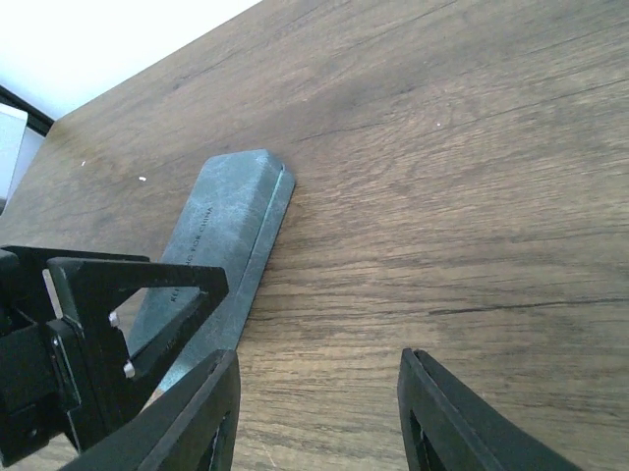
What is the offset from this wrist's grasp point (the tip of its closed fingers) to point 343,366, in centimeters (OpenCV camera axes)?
(1.4, 3.2, 9.9)

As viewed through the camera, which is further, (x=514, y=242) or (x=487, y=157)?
(x=487, y=157)

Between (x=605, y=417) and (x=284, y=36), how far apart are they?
0.393 metres

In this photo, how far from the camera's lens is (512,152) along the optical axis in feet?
0.652

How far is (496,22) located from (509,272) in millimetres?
174

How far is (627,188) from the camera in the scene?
16.3cm

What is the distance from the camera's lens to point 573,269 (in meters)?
0.160

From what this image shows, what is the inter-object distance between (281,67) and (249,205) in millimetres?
188

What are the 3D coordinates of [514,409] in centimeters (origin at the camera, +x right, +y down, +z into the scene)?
(7.9, 6.8, 14.9)

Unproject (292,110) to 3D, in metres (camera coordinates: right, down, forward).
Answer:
(-0.017, -0.105, 0.321)

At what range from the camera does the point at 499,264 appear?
0.177 meters

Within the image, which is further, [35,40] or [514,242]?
[35,40]

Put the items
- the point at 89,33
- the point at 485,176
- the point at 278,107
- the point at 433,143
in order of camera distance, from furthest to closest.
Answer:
the point at 89,33 → the point at 278,107 → the point at 433,143 → the point at 485,176

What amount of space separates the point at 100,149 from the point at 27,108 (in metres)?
0.337

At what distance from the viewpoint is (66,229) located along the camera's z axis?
0.457 m

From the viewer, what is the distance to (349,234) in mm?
231

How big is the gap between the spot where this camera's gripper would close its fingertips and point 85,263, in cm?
9.2

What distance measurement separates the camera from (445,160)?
0.219 metres

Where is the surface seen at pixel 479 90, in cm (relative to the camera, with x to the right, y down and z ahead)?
(10.0, -8.7, 22.8)

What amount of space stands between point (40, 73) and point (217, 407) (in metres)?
0.784

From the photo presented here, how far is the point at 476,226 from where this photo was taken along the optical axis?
19.1 cm

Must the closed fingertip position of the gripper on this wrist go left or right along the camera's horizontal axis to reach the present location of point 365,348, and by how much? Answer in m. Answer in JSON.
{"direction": "right", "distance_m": 0.025}

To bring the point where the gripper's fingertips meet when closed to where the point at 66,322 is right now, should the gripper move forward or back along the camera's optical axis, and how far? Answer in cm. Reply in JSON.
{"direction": "forward", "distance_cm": 3.8}

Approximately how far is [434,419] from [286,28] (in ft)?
1.352

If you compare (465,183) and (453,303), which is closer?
(453,303)

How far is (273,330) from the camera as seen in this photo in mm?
228

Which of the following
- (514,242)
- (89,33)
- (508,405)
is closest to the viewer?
(508,405)
